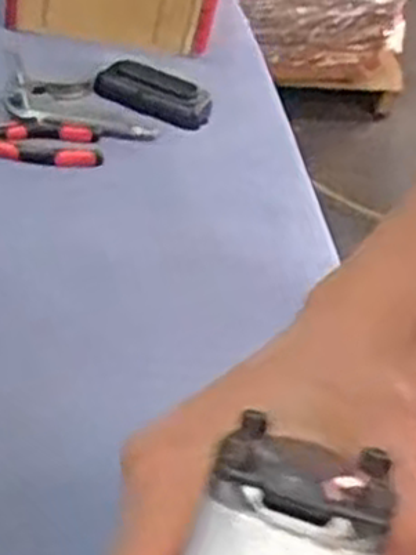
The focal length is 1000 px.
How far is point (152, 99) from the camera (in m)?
0.92
